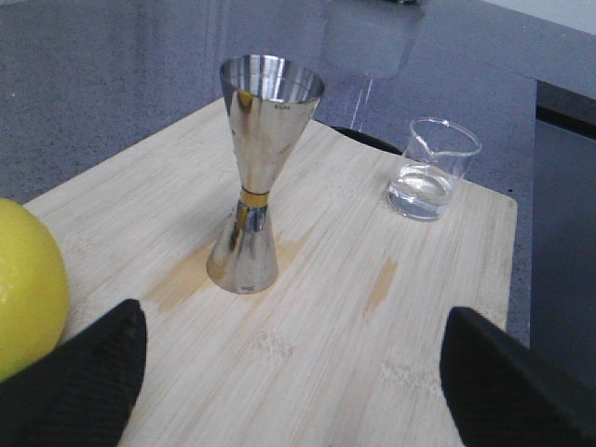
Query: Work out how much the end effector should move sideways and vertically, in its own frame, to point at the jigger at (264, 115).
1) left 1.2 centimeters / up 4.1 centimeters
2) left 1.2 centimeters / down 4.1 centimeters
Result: 1
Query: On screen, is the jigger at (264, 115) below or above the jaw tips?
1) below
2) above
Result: 2
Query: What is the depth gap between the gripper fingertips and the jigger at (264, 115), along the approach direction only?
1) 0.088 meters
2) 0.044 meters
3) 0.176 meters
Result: 1
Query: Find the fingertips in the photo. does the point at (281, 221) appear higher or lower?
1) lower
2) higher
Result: 2
